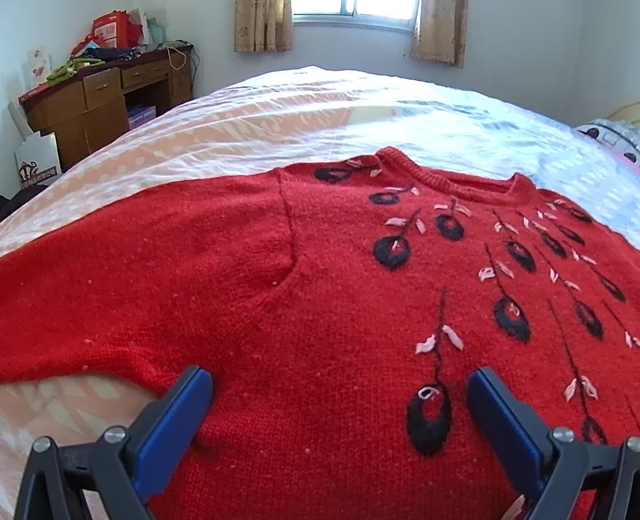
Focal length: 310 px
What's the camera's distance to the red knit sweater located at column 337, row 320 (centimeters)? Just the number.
12.3
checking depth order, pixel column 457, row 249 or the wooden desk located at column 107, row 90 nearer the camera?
pixel column 457, row 249
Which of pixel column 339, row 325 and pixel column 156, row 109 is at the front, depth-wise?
pixel column 339, row 325
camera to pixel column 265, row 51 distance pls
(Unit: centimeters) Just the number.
174.9
